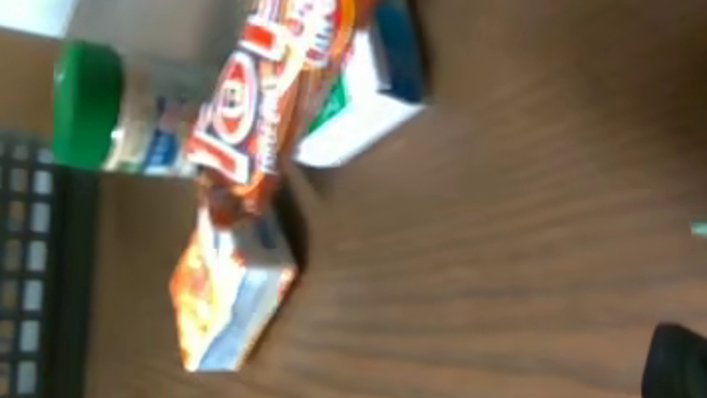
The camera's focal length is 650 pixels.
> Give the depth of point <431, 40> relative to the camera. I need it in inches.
7.9 inches
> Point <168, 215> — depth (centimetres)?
42.0 centimetres
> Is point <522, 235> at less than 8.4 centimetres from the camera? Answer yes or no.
no
